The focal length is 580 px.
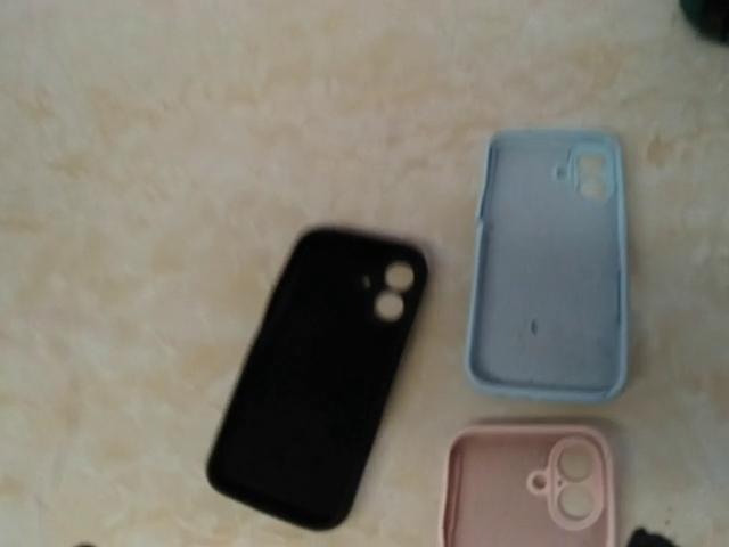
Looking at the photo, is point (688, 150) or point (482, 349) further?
point (688, 150)

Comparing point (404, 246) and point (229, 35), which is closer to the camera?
point (404, 246)

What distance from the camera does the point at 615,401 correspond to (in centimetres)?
25.5

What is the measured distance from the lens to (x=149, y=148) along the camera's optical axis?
394 mm

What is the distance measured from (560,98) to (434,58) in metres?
0.088

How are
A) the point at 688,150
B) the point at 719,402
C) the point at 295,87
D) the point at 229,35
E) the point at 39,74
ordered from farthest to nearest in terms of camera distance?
the point at 39,74 > the point at 229,35 > the point at 295,87 > the point at 688,150 > the point at 719,402

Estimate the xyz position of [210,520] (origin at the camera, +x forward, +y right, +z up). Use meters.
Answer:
(0.274, -0.075, -0.124)

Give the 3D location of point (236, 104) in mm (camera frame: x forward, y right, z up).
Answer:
(391, -85, 118)

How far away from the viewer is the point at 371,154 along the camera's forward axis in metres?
0.346

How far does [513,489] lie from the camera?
9.78 inches

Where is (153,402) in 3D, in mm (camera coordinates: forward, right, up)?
(309, -114, -72)

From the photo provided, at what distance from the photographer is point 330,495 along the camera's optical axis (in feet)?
0.860

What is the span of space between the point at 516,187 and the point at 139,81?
304 mm

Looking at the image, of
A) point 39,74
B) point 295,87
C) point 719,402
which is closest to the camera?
point 719,402

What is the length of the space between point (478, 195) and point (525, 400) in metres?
0.114

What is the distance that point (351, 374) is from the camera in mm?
287

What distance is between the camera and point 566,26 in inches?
13.99

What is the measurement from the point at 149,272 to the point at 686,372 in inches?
11.95

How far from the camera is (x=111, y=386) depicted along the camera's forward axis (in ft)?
1.048

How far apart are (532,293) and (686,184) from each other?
0.363ft

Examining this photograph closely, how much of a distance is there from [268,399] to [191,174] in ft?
0.544

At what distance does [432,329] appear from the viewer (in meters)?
0.291

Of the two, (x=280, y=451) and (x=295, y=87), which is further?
(x=295, y=87)
